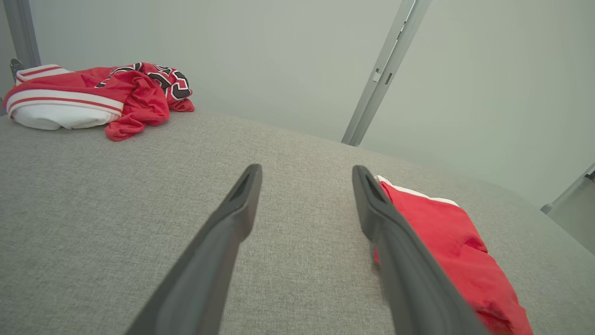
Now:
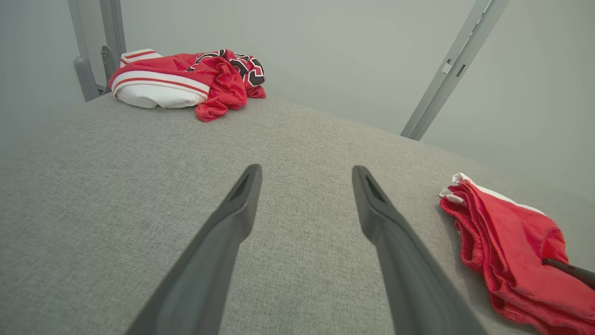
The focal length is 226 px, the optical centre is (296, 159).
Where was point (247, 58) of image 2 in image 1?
[169, 71]
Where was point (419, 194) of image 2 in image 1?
[343, 198]
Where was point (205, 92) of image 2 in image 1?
[118, 109]
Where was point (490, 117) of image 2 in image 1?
[417, 119]
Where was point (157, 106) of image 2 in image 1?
[60, 127]
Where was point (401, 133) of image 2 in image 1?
[342, 140]
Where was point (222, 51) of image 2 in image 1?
[138, 64]
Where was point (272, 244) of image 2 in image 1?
hidden
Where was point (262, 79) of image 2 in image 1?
[187, 92]
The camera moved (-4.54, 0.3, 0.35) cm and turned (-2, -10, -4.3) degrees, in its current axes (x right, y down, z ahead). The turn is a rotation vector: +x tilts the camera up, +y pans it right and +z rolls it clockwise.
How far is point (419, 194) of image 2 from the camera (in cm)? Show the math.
Match in image 1: (343, 198)
Lens distortion: small
With the camera's turn undone = (343, 198) rotated by (2, 10, 4.3) degrees = (383, 197)
Parallax in x = 383 - 419 = -36 px
Pixels from centre = 383 - 296 = 87 px
Depth = (focal length * move right - pixels from centre * move ahead) / parallax = (226 * (-4.54) - 87 * 0.35) / (-36) = (-1026.04 - 30.45) / (-36) = -1056.49 / (-36) = 29.3 cm
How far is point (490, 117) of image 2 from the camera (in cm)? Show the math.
Match in image 1: (417, 119)
Lens distortion: too large to triangulate
Depth: about 67.4 cm
